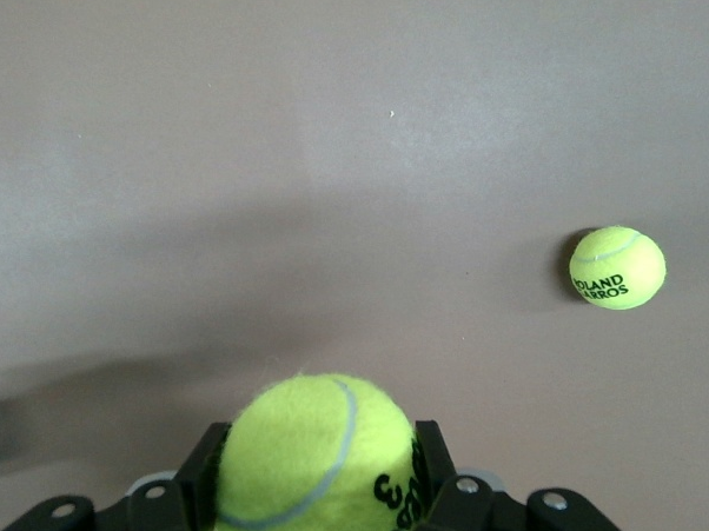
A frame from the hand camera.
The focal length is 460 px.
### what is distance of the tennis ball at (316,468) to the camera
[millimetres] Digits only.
114

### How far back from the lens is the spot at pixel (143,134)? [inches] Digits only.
15.0

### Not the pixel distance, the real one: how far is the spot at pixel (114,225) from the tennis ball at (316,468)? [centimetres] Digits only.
35.6

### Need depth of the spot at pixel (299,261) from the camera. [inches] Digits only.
15.9

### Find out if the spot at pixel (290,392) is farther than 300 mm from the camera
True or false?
False.

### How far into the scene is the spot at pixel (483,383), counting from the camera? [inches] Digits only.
16.8

